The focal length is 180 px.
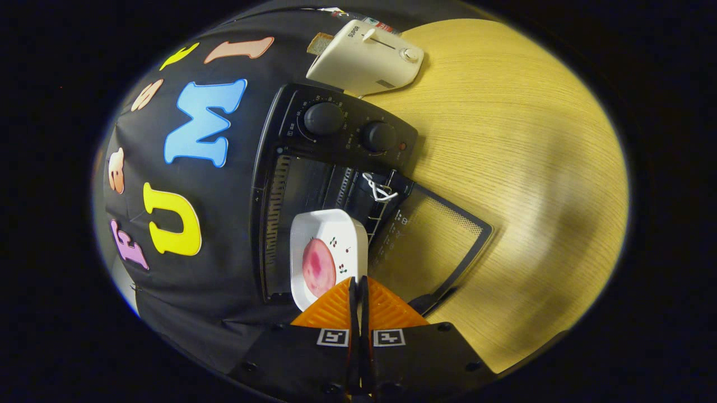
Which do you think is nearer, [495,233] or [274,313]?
[495,233]

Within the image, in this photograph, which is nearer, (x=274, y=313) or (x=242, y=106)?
(x=242, y=106)

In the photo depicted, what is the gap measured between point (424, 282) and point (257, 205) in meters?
0.203

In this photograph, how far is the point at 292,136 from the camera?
14.3 centimetres

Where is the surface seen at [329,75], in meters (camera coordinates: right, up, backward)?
(-0.059, 0.254, -0.226)

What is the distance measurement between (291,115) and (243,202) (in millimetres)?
547

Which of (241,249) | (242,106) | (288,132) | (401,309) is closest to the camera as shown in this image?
(401,309)

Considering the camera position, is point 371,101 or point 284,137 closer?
point 284,137

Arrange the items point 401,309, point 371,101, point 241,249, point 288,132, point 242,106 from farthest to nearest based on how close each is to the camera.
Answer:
1. point 241,249
2. point 242,106
3. point 371,101
4. point 288,132
5. point 401,309

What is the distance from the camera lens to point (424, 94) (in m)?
0.224

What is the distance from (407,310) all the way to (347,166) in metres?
0.163

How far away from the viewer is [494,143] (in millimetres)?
148

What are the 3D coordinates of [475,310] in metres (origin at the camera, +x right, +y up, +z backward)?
(0.125, -0.136, -0.135)

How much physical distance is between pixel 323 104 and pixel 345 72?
0.517 ft

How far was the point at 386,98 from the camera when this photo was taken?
0.952 ft

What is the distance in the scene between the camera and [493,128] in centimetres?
14.7

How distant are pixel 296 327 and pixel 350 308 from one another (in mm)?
40

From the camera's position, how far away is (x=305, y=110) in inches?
5.33

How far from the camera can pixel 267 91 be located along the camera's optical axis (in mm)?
434

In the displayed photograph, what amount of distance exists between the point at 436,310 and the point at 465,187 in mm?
175

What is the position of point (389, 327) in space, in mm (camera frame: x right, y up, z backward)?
(13, -73, -71)

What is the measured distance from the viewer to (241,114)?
0.423 m

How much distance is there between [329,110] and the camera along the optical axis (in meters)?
0.137
